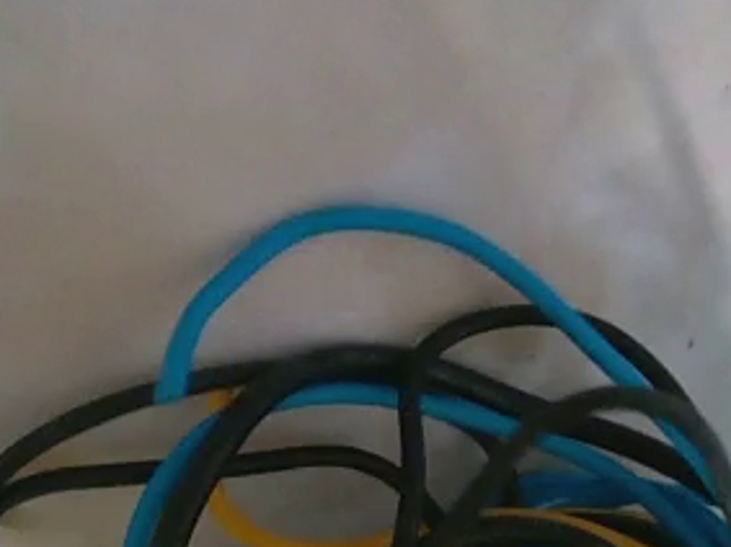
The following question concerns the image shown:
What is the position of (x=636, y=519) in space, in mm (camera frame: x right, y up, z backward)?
(26, -23, -96)

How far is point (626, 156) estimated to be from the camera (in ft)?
0.280

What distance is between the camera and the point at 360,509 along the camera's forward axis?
3.81 inches

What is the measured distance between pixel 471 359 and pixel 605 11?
32mm

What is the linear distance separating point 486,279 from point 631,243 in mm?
14

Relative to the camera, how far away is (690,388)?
0.343 feet

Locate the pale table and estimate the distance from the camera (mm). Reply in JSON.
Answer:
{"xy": [63, 6], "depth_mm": 64}

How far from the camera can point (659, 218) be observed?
9.0 centimetres

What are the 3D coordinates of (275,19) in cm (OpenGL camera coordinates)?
(-0.6, 1.7, -6.9)

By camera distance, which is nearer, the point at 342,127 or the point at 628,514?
the point at 342,127

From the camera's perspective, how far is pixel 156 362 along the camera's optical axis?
0.262 feet

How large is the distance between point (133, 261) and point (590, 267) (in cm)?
4.0

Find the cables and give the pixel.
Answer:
[453,494]

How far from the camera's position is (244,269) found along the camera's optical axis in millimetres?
76

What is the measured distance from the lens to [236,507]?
0.298 ft

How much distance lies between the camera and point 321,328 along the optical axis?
0.275 ft

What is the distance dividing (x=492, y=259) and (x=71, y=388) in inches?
1.37
